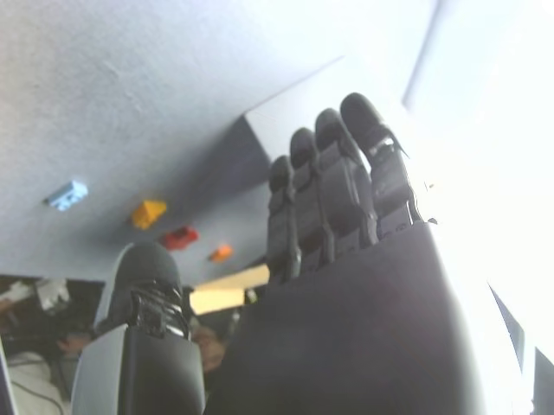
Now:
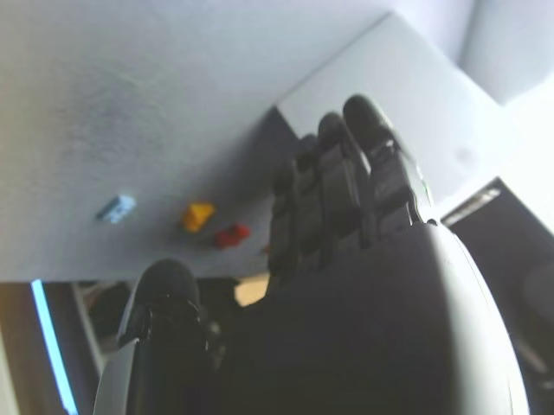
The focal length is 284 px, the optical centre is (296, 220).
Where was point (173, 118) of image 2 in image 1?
[145, 111]
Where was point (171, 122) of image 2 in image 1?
[143, 115]
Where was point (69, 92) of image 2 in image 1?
[48, 69]
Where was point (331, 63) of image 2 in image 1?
[296, 86]
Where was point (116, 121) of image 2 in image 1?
[88, 105]
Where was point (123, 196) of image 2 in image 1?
[76, 183]
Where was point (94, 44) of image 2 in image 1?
[85, 30]
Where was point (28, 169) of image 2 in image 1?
out of view
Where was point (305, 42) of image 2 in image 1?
[276, 64]
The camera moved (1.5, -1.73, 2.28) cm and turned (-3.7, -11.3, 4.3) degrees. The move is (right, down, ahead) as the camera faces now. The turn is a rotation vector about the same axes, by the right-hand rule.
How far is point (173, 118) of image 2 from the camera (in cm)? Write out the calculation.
Same point in image 1: (145, 111)
Lens distortion: small
Corrected for the turn = (145, 111) rotated by (3.7, 11.3, -4.3) degrees = (200, 108)
Disparity in x = 200 - 173 = 27 px
Pixels from centre = 200 - 296 = -96 px
Depth = (focal length · move right - pixels from centre · move ahead) / disparity = (284 · 1.5 - (-96) · 2.28) / 27 = (426 - (-218.88)) / 27 = 644.88 / 27 = 23.9 cm
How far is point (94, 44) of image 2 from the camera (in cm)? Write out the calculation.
Same point in image 1: (85, 30)
Lens distortion: small
Corrected for the turn = (85, 30) rotated by (3.7, 11.3, -4.3) degrees = (143, 41)
Disparity in x = 143 - 94 = 49 px
Pixels from centre = 143 - 296 = -153 px
Depth = (focal length · move right - pixels from centre · move ahead) / disparity = (284 · 1.5 - (-153) · 2.28) / 49 = (426 - (-348.84)) / 49 = 774.84 / 49 = 15.8 cm
